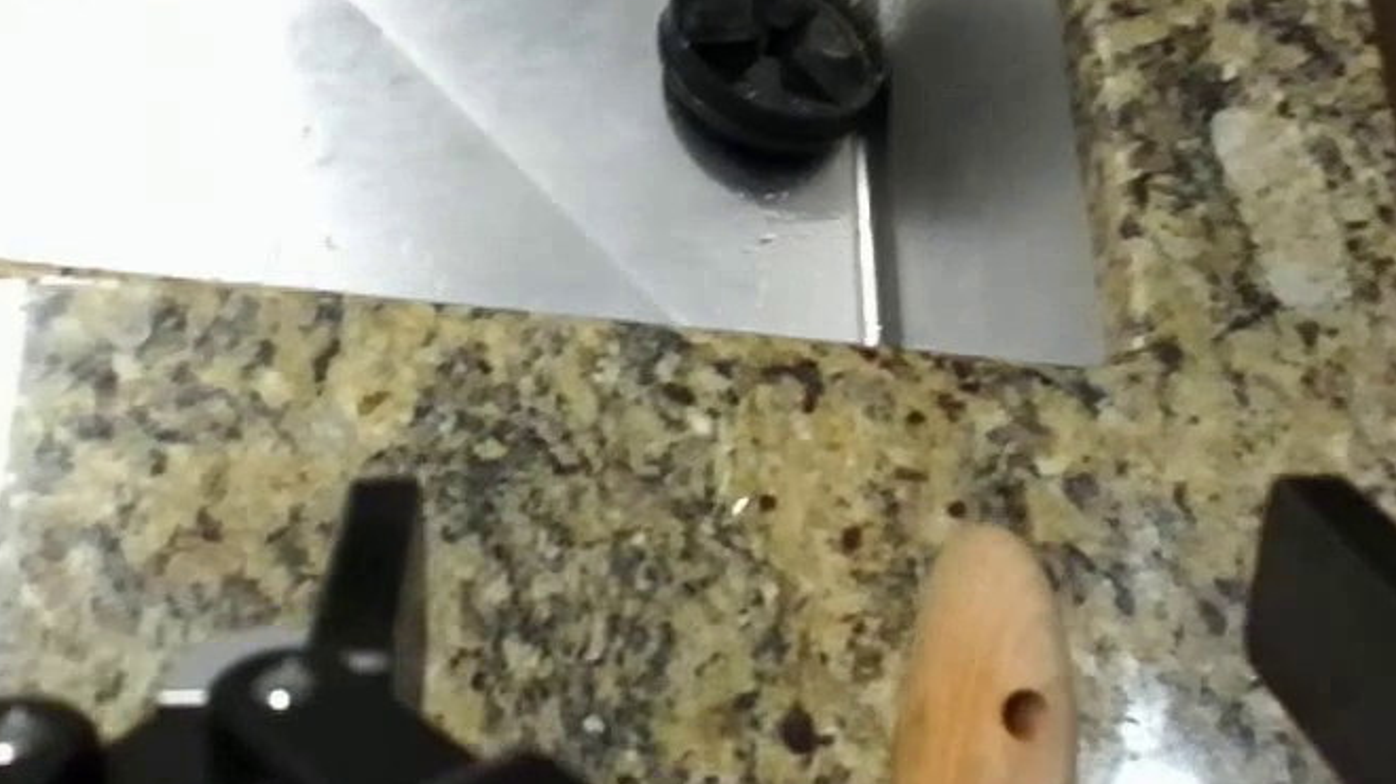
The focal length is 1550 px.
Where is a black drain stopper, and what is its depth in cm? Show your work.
Position in the image: (764, 32)
Opposite edges: (662, 13), (882, 101)
Size in the image = √((882 − 662)² + (101 − 13)²) = 237 px
Real size ≈ 8.7 cm
Depth = focal length × real size ÷ size in the image = 1550 × 8.7 ÷ 237 = 56.9 cm
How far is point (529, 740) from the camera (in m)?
0.327
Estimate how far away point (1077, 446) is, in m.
0.379
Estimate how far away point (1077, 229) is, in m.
0.428
